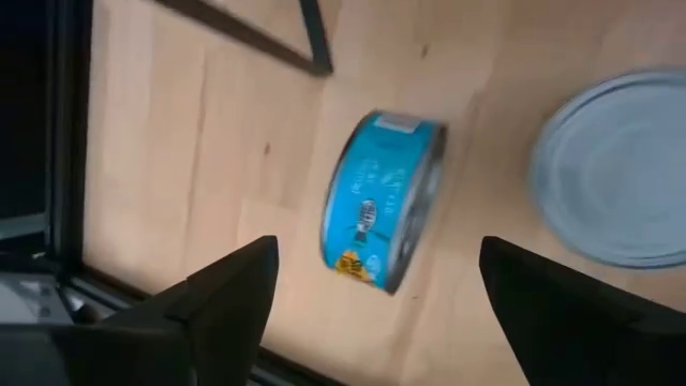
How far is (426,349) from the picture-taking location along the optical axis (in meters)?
0.227

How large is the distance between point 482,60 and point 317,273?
0.169m

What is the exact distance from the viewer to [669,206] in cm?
15.2

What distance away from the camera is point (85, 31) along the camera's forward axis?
271 mm

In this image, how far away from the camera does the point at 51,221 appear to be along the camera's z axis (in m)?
0.301

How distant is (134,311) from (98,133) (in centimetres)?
29.2

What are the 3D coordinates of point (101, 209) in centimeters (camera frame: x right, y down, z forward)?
(-21.6, 1.2, 30.4)

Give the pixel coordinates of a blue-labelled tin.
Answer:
(381, 201)

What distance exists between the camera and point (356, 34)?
208mm

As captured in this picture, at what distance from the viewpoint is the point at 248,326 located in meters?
0.084

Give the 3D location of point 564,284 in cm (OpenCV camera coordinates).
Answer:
(4.6, 1.9, 7.2)

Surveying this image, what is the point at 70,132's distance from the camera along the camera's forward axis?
284 mm

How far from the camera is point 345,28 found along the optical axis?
0.209 metres

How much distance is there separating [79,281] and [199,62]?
0.726 ft

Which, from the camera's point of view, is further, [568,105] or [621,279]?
[621,279]

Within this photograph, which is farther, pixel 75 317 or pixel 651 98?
pixel 75 317

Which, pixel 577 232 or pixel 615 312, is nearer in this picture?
pixel 615 312

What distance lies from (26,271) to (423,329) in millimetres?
340
